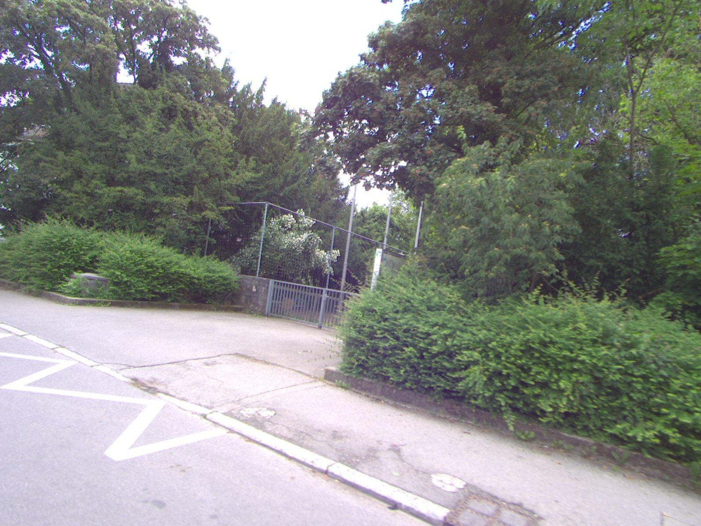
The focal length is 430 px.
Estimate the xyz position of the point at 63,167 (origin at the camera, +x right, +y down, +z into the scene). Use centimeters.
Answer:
(-799, -256, 1216)

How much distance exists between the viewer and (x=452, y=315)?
5527 millimetres

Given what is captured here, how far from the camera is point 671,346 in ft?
14.7

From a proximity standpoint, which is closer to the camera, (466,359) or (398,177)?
(466,359)

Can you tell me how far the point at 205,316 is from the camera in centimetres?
1105

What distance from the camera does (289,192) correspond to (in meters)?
18.8

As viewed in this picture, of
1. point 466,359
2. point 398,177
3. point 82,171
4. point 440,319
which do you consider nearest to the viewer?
point 466,359

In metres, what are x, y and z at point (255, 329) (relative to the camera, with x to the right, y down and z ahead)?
(-2.17, 1.46, 9.82)

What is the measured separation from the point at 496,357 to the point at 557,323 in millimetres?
735

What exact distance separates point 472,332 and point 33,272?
34.7ft

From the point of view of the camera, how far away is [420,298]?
544cm

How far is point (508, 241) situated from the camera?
16.6 feet

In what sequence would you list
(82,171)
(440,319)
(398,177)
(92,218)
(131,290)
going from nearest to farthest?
(440,319) → (398,177) → (131,290) → (82,171) → (92,218)

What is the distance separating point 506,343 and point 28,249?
11230 millimetres

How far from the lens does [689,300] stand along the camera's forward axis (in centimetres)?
571

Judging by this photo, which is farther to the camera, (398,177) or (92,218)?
(92,218)

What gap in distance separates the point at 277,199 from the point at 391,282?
13.8 metres

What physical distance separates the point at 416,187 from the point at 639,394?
4452 mm

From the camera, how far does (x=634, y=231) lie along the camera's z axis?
679cm

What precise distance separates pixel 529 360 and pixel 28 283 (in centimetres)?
1144

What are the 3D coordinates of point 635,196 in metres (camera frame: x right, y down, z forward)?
(4.39, -0.99, 6.66)

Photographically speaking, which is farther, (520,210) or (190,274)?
(190,274)

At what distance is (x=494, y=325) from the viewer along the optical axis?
510 cm
